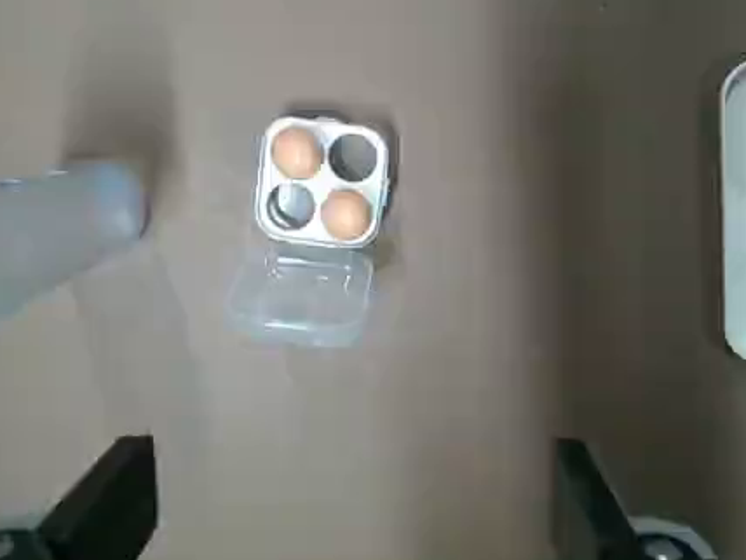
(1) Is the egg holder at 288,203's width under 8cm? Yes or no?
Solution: No.
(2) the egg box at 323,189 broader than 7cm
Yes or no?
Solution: Yes.
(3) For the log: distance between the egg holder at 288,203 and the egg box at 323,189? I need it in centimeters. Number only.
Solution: 3.7
